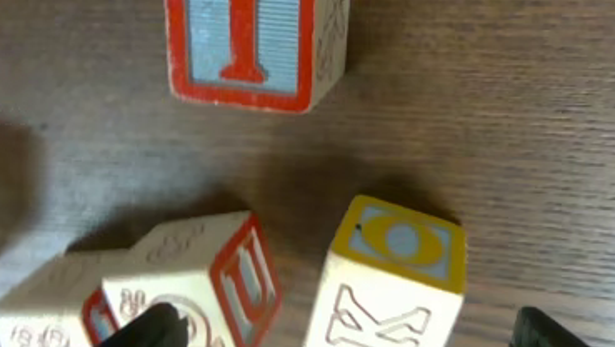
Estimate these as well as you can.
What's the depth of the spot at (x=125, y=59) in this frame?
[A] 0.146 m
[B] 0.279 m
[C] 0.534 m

A

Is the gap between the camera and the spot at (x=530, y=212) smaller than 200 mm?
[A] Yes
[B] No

A

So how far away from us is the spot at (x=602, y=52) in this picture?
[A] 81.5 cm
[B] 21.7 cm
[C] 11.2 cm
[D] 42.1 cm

C

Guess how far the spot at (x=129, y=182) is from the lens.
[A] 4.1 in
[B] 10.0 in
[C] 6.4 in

C

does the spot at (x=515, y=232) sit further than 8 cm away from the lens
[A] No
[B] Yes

B

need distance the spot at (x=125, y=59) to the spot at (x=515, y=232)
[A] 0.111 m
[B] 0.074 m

A

